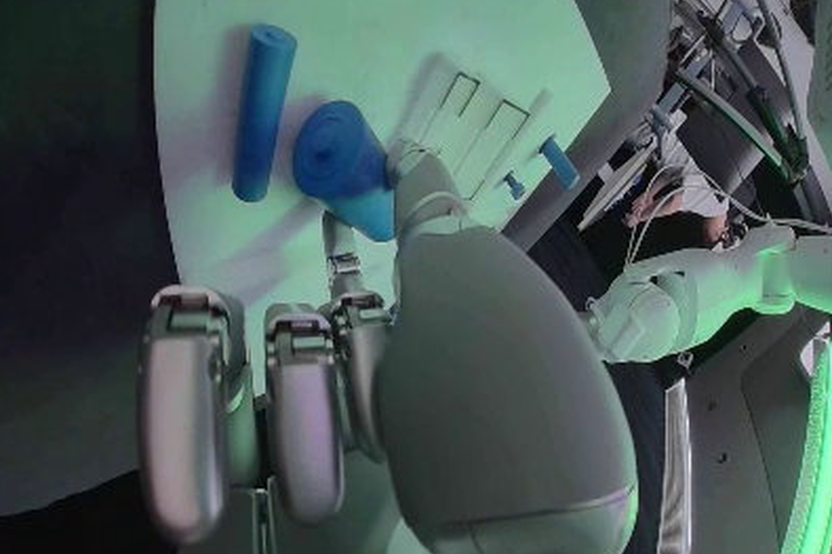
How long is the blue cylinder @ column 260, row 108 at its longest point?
5.0 cm
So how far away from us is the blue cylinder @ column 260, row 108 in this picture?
7.4 cm
